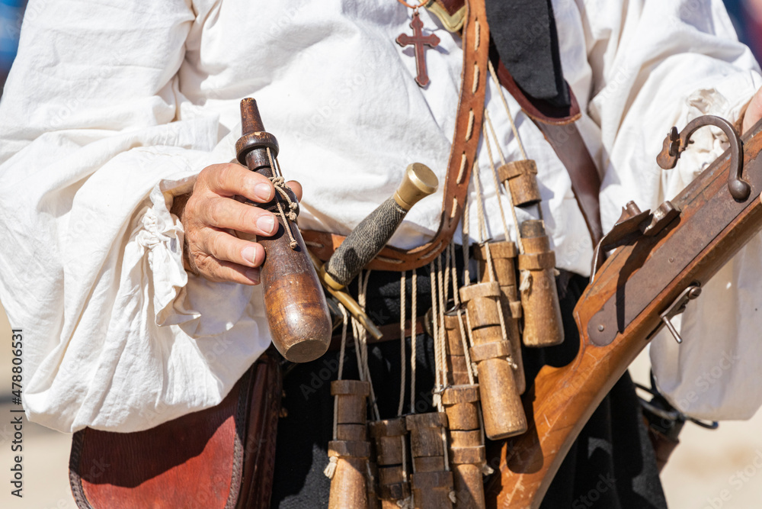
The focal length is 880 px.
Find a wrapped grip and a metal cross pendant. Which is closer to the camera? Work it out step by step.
Wrapped grip: pixel (379, 227), depth: about 75.9 cm
Metal cross pendant: pixel (419, 47), depth: about 88.3 cm
Compare the depths: 75.9 < 88.3
Closer: wrapped grip
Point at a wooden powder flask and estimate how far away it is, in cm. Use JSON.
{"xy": [283, 261], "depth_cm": 64.7}
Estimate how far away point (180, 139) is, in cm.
81.1
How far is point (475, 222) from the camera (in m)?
0.89
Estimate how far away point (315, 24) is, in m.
0.83
